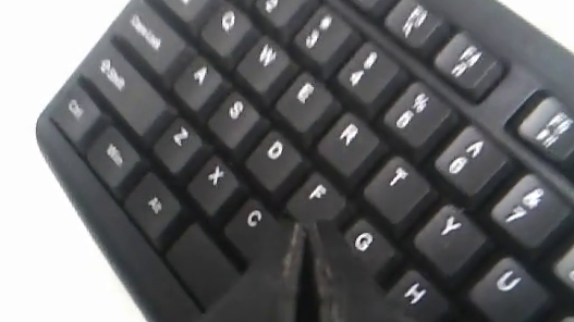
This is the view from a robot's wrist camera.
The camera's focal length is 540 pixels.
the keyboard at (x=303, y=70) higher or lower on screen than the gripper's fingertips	higher
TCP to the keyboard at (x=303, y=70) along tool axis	2.5 in
